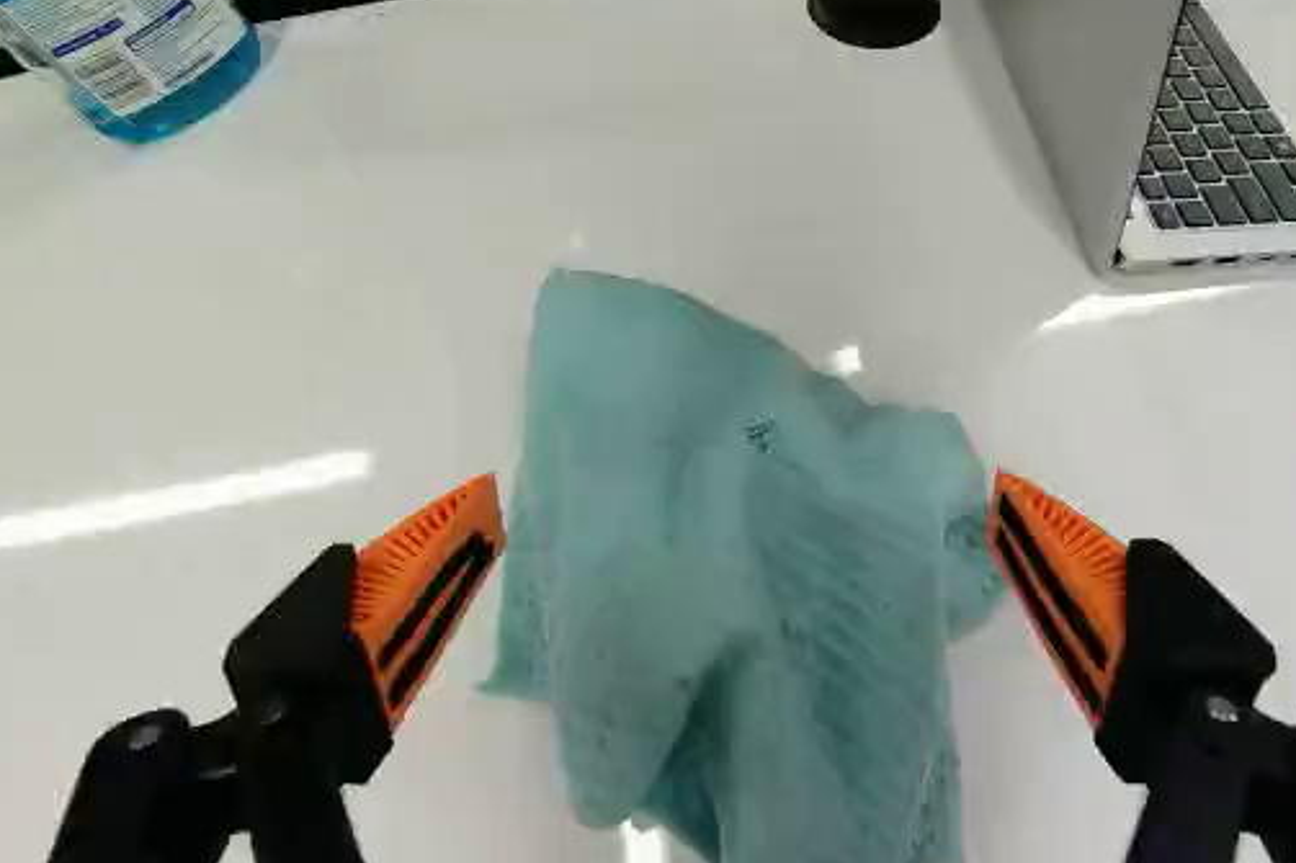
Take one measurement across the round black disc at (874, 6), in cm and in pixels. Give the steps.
Actual size: about 8.7 cm
Endpoints: (810, 6), (939, 6)
Apparent size = 939 - 810 = 129 px
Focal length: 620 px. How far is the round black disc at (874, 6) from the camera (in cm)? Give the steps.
Depth = focal length * actual size / apparent size = 620 * 8.7 / 129 = 41.8 cm
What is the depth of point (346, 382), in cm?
29.5
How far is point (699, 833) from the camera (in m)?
0.197
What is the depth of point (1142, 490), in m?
0.266
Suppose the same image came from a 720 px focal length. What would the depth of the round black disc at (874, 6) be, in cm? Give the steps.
Depth = focal length * actual size / apparent size = 720 * 8.7 / 129 = 48.6 cm
